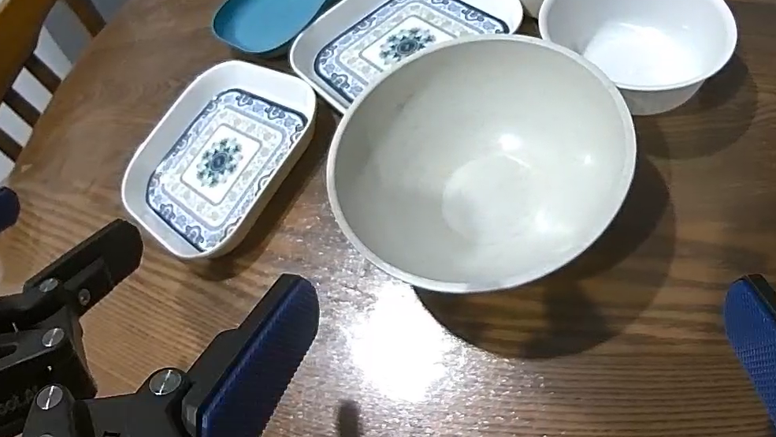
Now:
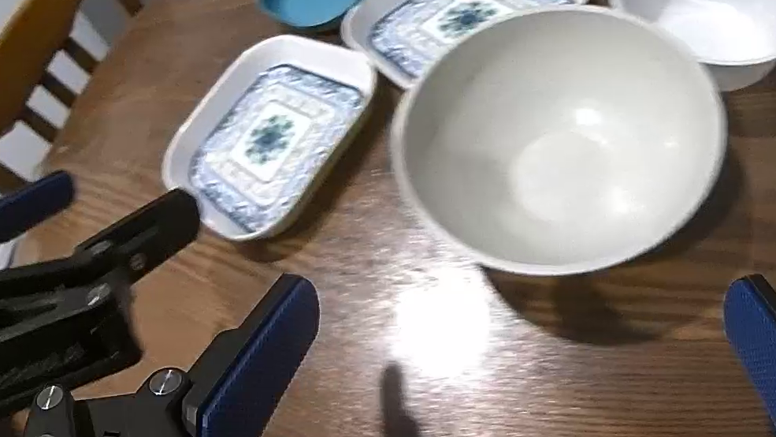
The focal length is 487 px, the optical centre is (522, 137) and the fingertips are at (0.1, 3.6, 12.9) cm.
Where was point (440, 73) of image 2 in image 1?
[372, 101]
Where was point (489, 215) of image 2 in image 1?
[417, 237]
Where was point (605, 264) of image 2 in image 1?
[521, 282]
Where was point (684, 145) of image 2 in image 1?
[600, 168]
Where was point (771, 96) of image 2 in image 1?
[698, 118]
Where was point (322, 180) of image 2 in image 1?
[267, 202]
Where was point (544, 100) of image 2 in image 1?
[472, 126]
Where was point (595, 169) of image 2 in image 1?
[518, 192]
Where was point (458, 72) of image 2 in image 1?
[389, 100]
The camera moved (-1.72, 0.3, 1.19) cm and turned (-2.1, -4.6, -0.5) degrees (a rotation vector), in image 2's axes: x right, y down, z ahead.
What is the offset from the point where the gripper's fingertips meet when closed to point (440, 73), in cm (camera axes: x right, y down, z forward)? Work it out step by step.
Same point in image 1: (372, 101)
Lens distortion: too large to triangulate
Estimated depth ≈ 22.7 cm
Right of the camera = (x - centre x) · depth / focal length = (440 - 522) · 22.7 / 487 = -3.8 cm
Down from the camera = (y - centre y) · depth / focal length = (73 - 137) · 22.7 / 487 = -3.0 cm
From the fingertips = (right, down, depth) - fingertips = (-3.8, -3.0, 22.7) - (0.1, 3.6, 12.9) = (-3.9, -6.6, 9.8) cm
Between the fingers? no
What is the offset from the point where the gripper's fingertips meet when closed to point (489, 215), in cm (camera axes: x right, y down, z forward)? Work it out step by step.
Same point in image 1: (417, 237)
Lens distortion: too large to triangulate
Estimated depth ≈ 22.2 cm
Right of the camera = (x - centre x) · depth / focal length = (489 - 522) · 22.2 / 487 = -1.5 cm
Down from the camera = (y - centre y) · depth / focal length = (215 - 137) · 22.2 / 487 = 3.6 cm
From the fingertips = (right, down, depth) - fingertips = (-1.5, 3.6, 22.2) - (0.1, 3.6, 12.9) = (-1.6, 0.0, 9.3) cm
Between the fingers? no
